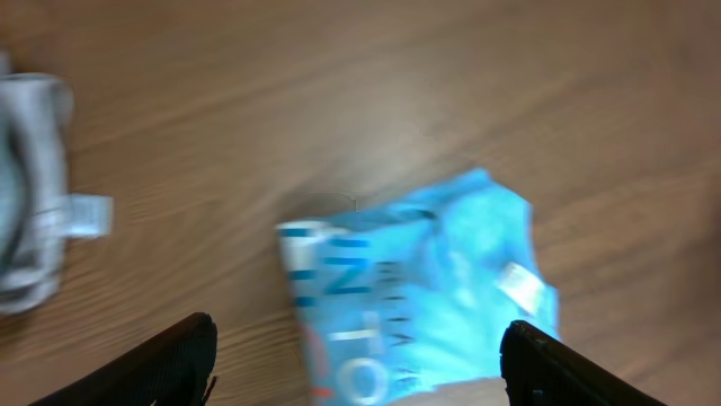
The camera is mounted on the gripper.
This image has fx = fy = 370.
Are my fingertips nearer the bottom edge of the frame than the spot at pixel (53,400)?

No.

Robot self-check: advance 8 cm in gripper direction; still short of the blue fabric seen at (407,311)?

Yes

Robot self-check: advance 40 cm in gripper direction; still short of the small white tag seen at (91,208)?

No

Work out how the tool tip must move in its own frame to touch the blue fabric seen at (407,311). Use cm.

In gripper coordinates, the offset from the fingertips to the blue fabric seen at (407,311) is 3.6 cm to the right, 13.1 cm down and 15.0 cm forward.

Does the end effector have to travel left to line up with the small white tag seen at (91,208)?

Yes

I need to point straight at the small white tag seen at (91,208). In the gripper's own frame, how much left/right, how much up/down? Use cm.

You'd move 25.2 cm to the left and 8.1 cm down.

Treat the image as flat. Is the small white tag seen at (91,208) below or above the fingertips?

The small white tag seen at (91,208) appears above the fingertips in the image.

